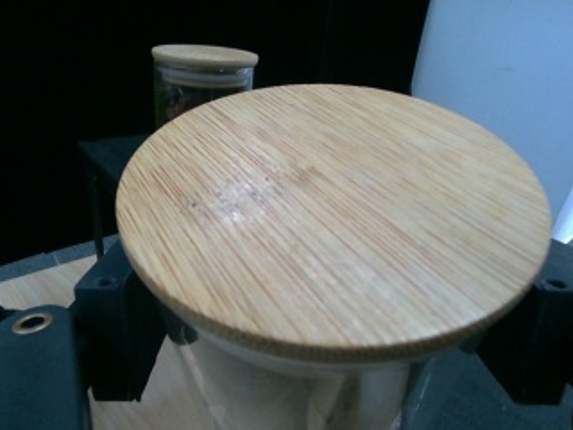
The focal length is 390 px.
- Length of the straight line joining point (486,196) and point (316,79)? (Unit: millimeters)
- 1494 mm
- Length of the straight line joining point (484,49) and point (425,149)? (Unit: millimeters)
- 1729 mm
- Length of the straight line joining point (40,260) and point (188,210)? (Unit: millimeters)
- 1398 mm
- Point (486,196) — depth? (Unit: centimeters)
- 7.2 cm
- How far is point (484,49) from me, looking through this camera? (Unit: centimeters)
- 151.9 cm
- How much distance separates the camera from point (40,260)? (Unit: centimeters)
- 122.1 cm
